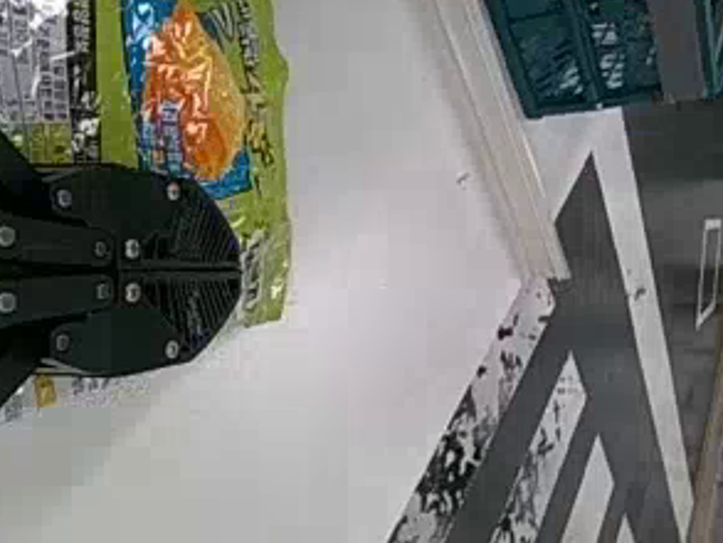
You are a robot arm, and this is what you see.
The bag at [267, 132] — depth? Use meters. Roughly is fine. Digits only.
0.3
Quick one: depth of the surface at [423, 329]? Use meters. Roughly is fine. Digits only.
0.4
Which is further into the scene, the surface at [413, 206] or the surface at [692, 359]?
surface at [692, 359]
camera to the surface at [556, 33] distance pls
Use meters. Roughly is fine. Digits only.
0.4
The surface at [423, 329] and the bag at [267, 132]: distance? Use meters. Roughly is fine. Digits only.
0.2
